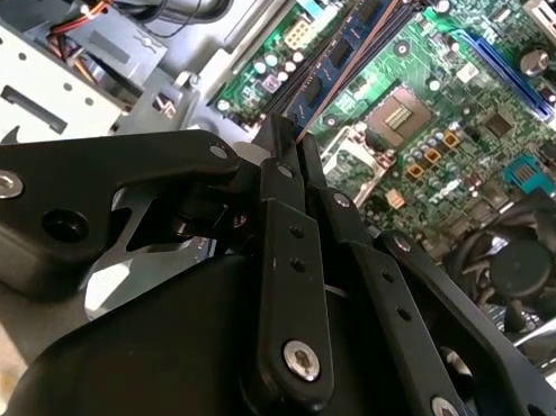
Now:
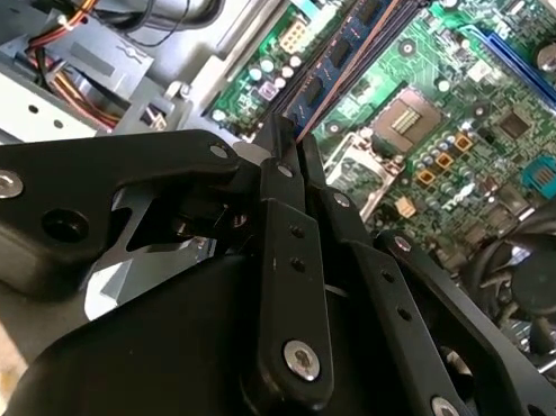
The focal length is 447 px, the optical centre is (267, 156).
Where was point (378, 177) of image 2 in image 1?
[371, 169]
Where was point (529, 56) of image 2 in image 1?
[513, 61]
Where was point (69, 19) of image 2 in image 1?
[91, 9]
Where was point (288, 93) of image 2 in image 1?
[290, 87]
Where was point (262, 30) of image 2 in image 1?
[268, 27]
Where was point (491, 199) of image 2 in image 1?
[475, 194]
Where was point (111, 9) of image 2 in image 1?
[128, 1]
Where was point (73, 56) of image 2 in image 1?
[92, 44]
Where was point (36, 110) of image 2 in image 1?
[70, 88]
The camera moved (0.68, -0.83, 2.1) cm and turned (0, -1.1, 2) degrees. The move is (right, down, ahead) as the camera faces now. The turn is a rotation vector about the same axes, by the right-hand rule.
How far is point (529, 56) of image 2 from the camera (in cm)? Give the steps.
Match in image 1: (513, 61)
Lens distortion: small
With the camera's turn undone = (513, 61) rotated by (0, 1.1, -2) degrees = (521, 51)
Disparity in x = 521 - 529 = -8 px, too small to triangulate
Depth by eye: about 30.2 cm
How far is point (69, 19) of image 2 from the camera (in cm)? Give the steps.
Match in image 1: (91, 9)
Lens distortion: small
With the camera's turn undone = (91, 9) rotated by (0, 1.1, -2) degrees = (96, 16)
Disparity in x = 96 - 69 = 27 px
Pixels from centre = 96 - 267 = -171 px
Depth = (focal length * move right - pixels from centre * move ahead) / disparity = (447 * 0.68 - (-171) * 2.1) / 27 = (303.96 - (-359.1)) / 27 = 663.06 / 27 = 24.6 cm
